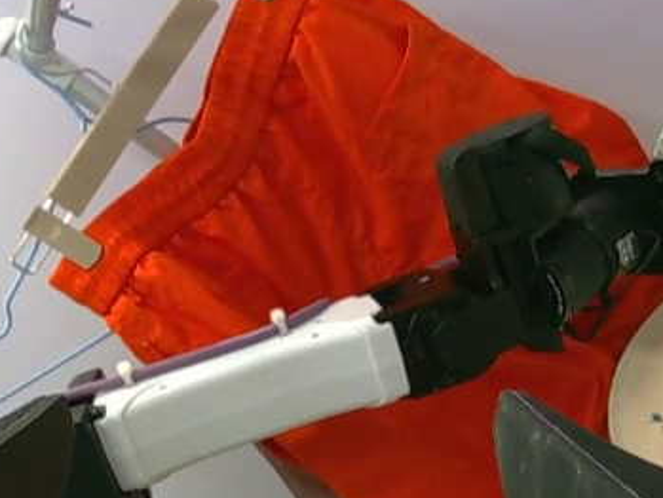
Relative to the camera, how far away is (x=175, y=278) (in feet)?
1.701

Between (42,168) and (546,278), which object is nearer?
(546,278)

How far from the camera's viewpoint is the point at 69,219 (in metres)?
0.524

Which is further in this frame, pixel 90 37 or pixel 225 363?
pixel 90 37

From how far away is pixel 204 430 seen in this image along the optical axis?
1.346ft

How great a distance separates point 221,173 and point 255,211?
0.037m

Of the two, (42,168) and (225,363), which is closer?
(225,363)

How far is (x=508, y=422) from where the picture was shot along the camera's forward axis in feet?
0.449

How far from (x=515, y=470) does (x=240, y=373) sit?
0.294 meters

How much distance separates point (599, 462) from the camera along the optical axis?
10.0 centimetres

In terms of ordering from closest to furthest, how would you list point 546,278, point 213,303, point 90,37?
point 546,278 < point 213,303 < point 90,37

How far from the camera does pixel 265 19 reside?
0.570 m

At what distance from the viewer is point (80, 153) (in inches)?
20.56

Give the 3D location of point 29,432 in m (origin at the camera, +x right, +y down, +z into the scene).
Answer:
(-0.052, 0.031, 0.123)

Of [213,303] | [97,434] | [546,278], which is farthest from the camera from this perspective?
[213,303]

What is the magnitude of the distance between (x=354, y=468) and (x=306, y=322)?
0.146m

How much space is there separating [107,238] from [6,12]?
0.275 m

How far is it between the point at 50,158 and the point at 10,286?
0.411 ft

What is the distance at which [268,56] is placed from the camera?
569mm

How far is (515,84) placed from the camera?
0.645 m

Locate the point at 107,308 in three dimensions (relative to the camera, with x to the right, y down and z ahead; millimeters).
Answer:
(-155, 42, 510)

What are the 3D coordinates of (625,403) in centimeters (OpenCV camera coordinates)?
(23.1, 12.2, 58.2)
